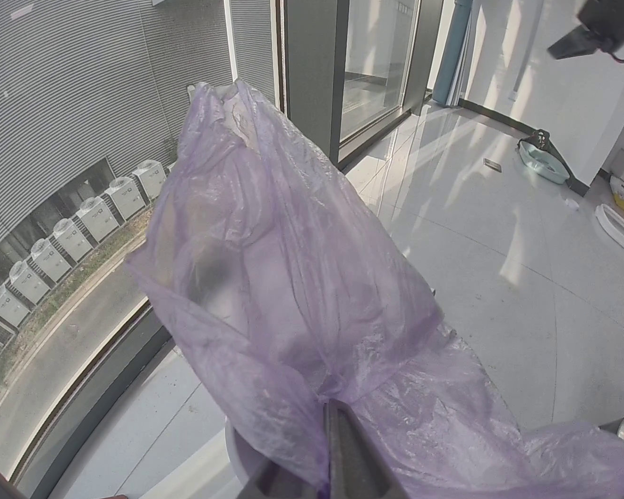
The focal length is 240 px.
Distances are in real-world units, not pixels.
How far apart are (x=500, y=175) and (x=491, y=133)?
88.5 centimetres

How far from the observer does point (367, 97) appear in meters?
1.140

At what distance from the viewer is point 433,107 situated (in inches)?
78.38

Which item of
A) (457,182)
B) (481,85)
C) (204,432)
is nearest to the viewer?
(204,432)

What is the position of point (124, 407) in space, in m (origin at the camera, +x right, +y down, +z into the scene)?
(-0.412, 0.329, 0.386)

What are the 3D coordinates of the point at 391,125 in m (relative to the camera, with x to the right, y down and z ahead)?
(0.494, -0.787, 1.443)

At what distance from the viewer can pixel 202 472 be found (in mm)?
320

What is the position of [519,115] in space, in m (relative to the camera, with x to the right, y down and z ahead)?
(2.048, -1.411, 1.866)

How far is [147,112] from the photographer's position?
36.7 centimetres

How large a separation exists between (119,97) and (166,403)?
0.578 meters

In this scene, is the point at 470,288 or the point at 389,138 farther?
the point at 389,138

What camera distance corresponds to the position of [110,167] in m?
0.350

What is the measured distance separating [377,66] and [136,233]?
129.5 cm

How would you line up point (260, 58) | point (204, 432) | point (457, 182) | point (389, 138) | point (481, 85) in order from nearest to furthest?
point (204, 432) < point (260, 58) < point (457, 182) < point (389, 138) < point (481, 85)

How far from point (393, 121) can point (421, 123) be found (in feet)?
0.970

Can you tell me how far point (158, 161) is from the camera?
0.431 metres

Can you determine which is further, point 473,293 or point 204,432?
point 473,293

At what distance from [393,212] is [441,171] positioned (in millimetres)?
478

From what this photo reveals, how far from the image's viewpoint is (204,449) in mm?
351

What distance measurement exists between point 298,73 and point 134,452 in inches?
37.35

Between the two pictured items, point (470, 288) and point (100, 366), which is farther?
point (470, 288)

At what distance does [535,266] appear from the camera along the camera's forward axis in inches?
26.76

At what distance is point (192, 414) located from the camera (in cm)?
39.6
